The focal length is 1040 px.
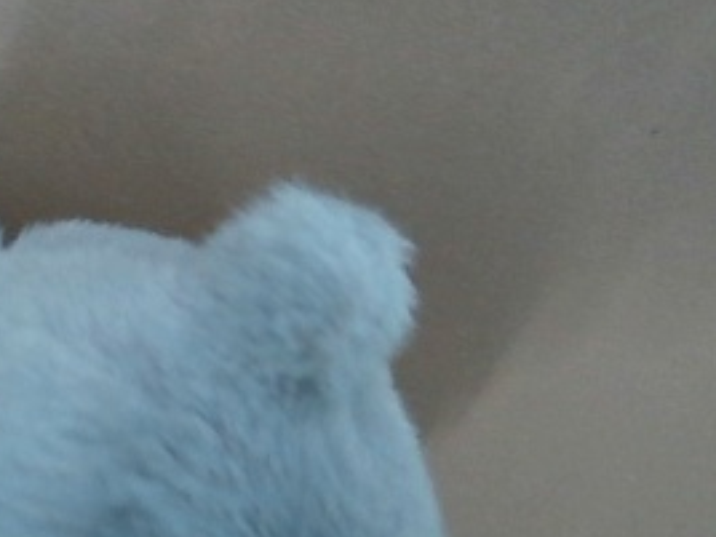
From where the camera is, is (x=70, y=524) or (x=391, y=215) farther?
(x=391, y=215)

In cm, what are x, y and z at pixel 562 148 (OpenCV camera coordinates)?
(3.3, -2.0, 17.3)

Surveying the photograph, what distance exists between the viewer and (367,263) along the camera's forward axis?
0.128 metres

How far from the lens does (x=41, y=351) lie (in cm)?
11.7

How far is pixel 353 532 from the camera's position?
0.408ft

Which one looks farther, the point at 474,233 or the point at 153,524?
the point at 474,233

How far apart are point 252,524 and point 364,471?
1.6cm

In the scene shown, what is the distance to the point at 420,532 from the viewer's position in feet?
0.442

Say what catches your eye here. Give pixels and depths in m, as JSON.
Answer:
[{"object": "grey plush toy", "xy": [150, 532], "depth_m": 0.115}]

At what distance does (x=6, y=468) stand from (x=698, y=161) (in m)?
0.121

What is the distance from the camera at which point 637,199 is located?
177mm

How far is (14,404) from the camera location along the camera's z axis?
0.115 metres

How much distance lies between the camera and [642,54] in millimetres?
170

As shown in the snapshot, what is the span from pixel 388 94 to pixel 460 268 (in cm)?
3.2

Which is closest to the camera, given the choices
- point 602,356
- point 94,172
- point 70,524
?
point 70,524

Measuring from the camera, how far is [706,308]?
18.5 centimetres

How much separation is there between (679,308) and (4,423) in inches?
4.64

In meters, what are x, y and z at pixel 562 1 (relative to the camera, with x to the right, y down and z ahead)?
(0.032, -0.042, 0.165)
